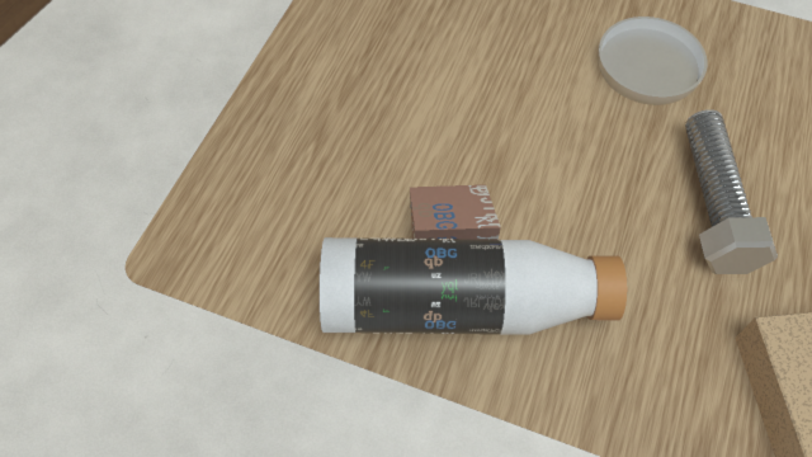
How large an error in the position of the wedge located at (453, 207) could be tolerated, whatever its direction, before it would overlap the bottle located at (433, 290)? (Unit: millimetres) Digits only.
4

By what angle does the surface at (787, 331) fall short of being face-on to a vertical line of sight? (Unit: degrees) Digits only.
0

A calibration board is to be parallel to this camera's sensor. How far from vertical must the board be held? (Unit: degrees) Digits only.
59

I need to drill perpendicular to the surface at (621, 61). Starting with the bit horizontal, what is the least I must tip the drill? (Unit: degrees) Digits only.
90

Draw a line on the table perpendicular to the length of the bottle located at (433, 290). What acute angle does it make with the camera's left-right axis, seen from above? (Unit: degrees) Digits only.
89

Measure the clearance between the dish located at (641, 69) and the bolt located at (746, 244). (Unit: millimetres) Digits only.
22

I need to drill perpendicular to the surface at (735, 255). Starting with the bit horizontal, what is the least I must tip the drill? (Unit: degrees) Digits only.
0

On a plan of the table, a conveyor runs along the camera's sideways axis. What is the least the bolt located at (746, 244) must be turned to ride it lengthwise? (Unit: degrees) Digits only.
88

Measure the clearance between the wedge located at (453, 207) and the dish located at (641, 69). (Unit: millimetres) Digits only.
101

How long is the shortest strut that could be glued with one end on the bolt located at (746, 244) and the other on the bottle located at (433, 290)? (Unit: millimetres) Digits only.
47

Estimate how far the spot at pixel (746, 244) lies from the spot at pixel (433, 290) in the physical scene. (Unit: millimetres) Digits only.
152

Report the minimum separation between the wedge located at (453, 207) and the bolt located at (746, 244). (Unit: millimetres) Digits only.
100

